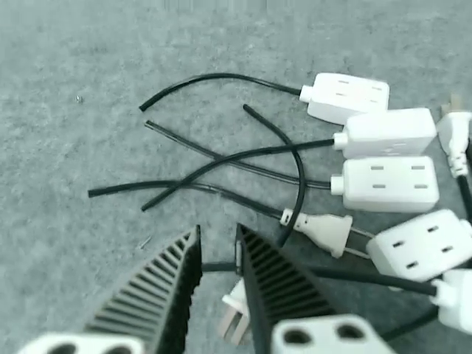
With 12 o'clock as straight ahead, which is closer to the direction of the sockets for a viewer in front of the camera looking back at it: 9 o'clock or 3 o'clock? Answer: 9 o'clock
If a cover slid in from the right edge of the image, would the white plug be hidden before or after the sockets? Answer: after
